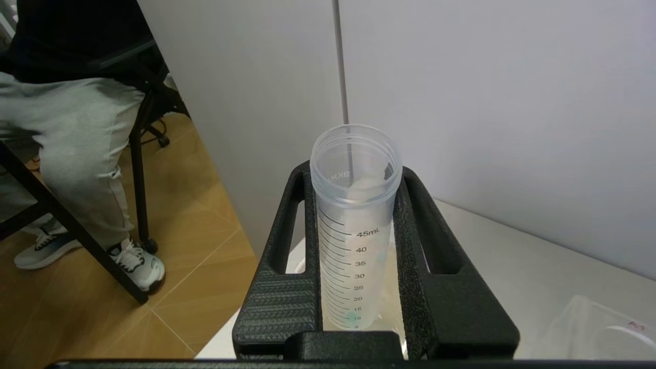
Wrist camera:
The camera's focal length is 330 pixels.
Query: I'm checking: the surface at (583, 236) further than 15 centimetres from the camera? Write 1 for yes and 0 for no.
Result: 1
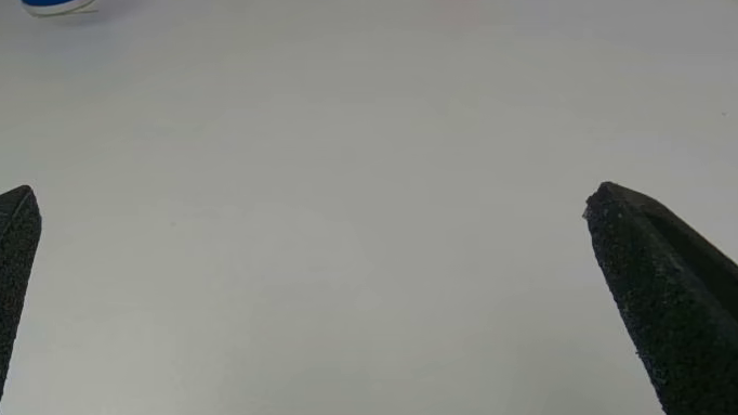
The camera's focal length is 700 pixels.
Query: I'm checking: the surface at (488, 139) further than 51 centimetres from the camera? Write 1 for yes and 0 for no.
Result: 0
